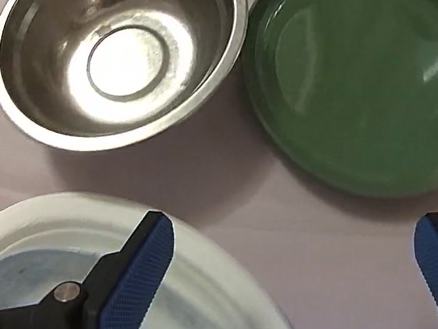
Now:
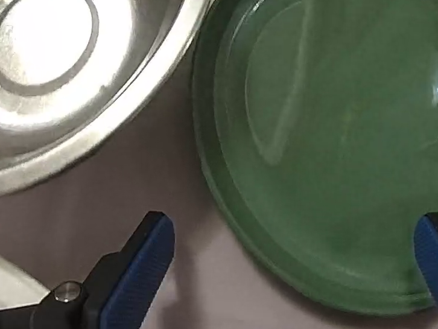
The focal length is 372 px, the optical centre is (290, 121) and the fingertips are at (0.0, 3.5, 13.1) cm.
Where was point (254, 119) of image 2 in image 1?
[286, 91]
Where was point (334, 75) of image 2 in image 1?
[331, 54]
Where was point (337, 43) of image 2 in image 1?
[330, 33]
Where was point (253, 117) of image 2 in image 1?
[285, 90]
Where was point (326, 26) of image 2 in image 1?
[322, 26]
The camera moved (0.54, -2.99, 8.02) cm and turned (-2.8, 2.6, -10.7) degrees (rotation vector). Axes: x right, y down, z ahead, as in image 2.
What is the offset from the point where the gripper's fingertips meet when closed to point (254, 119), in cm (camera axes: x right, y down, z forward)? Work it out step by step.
Same point in image 1: (286, 91)
Lens distortion: small
Without the rotation = (286, 91) rotated by (2.8, -2.6, 10.7) degrees = (277, 71)
Parallax in y = 71 - 119 = -48 px
Pixels from centre = 71 - 121 = -50 px
Depth = (focal length * move down - pixels from centre * move ahead) / parallax = (372 * (-2.99) - (-50) * 8.02) / (-48) = (-1112.28 - (-401)) / (-48) = -711.28 / (-48) = 14.8 cm
Right of the camera = (x - centre x) * depth / focal length = (254 - 290) * 14.8 / 372 = -1.4 cm
Down from the camera = (y - centre y) * depth / focal length = (119 - 121) * 14.8 / 372 = -0.1 cm
Offset = (right, down, depth) - fingertips = (-1.4, -0.1, 14.8) - (0.0, 3.5, 13.1) = (-1.4, -3.6, 1.7) cm
If I closed now, would that point be between the fingertips? no
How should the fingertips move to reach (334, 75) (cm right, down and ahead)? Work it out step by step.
Same point in image 1: (331, 54)
Lens distortion: small
Without the rotation = (331, 54) rotated by (2.8, -2.6, 10.7) degrees = (328, 43)
Parallax in y = 43 - 75 = -32 px
Pixels from centre = 43 - 121 = -78 px
Depth = (focal length * move down - pixels from centre * move ahead) / parallax = (372 * (-2.99) - (-78) * 8.02) / (-32) = (-1112.28 - (-625.56)) / (-32) = -486.72 / (-32) = 15.2 cm
Right of the camera = (x - centre x) * depth / focal length = (334 - 290) * 15.2 / 372 = 1.8 cm
Down from the camera = (y - centre y) * depth / focal length = (75 - 121) * 15.2 / 372 = -1.9 cm
Offset = (right, down, depth) - fingertips = (1.8, -1.9, 15.2) - (0.0, 3.5, 13.1) = (1.8, -5.4, 2.1) cm
If I closed now, would that point be between the fingertips? no
